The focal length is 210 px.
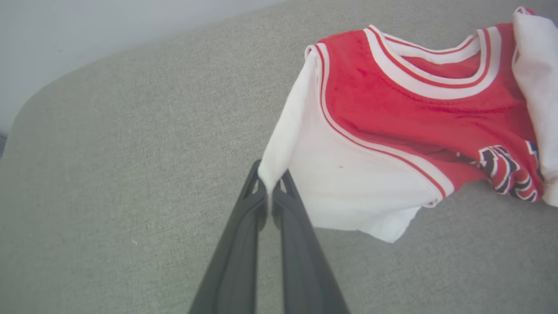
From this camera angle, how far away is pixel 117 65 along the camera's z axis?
29.1cm

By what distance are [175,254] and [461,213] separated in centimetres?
24.9

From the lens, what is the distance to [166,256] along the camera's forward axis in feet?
0.596

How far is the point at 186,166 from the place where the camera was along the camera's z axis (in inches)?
8.30

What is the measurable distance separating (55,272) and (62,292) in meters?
0.021

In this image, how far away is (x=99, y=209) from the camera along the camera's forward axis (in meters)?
0.204

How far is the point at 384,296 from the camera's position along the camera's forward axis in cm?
16.3

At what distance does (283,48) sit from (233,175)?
6.81 inches

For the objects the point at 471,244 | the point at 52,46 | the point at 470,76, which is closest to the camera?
the point at 471,244

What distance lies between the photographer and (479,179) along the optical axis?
184 millimetres

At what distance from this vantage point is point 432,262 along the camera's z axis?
0.168 metres

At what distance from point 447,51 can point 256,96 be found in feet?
0.729

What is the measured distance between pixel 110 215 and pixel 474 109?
363 mm

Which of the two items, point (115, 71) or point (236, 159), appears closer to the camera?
point (236, 159)

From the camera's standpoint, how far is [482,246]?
16.9 cm

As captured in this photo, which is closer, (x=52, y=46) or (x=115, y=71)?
(x=115, y=71)

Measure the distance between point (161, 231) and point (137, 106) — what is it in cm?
15.3

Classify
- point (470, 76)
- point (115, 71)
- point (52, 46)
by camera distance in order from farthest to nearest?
point (52, 46) > point (115, 71) > point (470, 76)

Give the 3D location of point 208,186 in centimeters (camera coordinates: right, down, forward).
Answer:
(-6.5, 3.3, 20.1)

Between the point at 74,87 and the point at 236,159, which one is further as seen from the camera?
the point at 74,87

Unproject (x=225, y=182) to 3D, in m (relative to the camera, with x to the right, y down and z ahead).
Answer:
(-0.048, 0.029, 0.201)

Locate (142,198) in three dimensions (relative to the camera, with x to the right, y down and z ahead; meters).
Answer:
(-0.130, 0.046, 0.203)

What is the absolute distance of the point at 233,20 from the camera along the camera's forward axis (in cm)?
30.2
